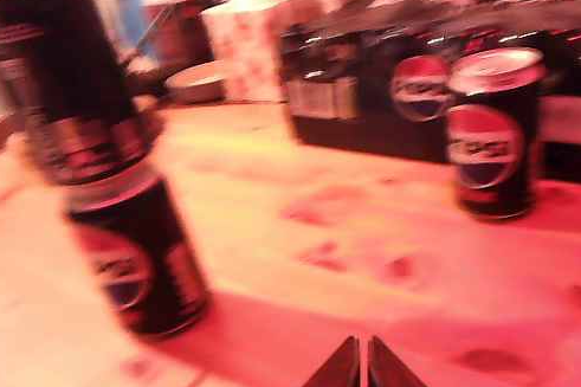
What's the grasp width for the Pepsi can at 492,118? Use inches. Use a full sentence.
For the Pepsi can at 492,118, the width is 2.4 in.
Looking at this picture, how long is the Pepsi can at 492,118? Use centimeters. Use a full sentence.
The maximum extent of the Pepsi can at 492,118 is roughly 12.4 cm.
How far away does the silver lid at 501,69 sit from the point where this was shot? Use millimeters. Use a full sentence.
The silver lid at 501,69 appears at a camera distance of 363 mm.
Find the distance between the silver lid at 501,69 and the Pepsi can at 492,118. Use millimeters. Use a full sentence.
The estimated distance from the Pepsi can at 492,118 to the silver lid at 501,69 is 33 mm.
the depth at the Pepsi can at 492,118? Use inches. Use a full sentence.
The Pepsi can at 492,118 has a depth from the camera of 14.5 in.
